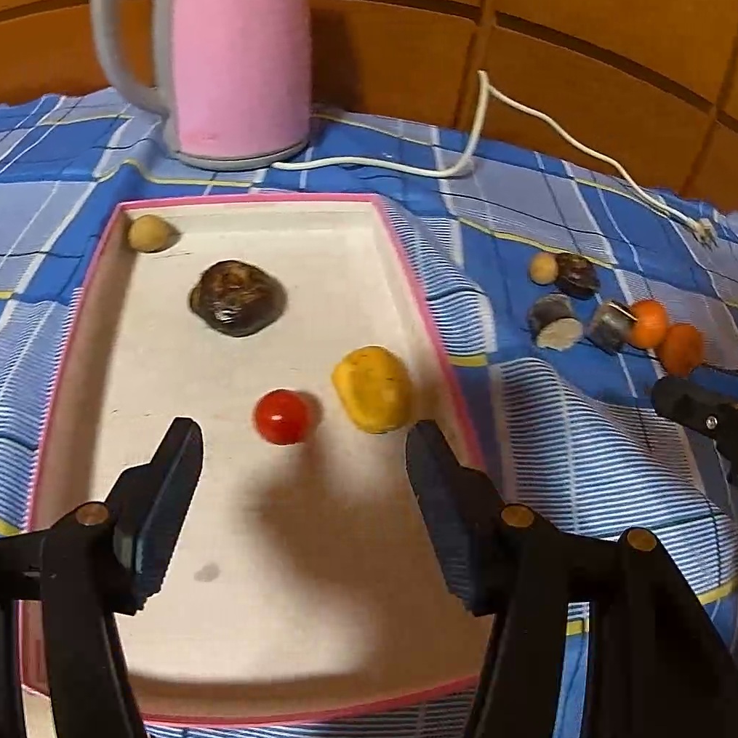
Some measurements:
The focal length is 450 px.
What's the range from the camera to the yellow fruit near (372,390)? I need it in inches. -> The yellow fruit near (372,390) sits about 8.2 in away.
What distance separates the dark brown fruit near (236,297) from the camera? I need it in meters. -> 0.245 m.
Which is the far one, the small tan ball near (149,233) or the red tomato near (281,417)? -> My answer is the small tan ball.
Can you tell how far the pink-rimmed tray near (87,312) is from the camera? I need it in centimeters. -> It's 23.5 cm away.
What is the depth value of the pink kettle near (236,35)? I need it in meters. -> I'd say 0.305 m.
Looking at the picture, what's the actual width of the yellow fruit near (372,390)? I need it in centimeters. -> It's about 3.6 cm across.
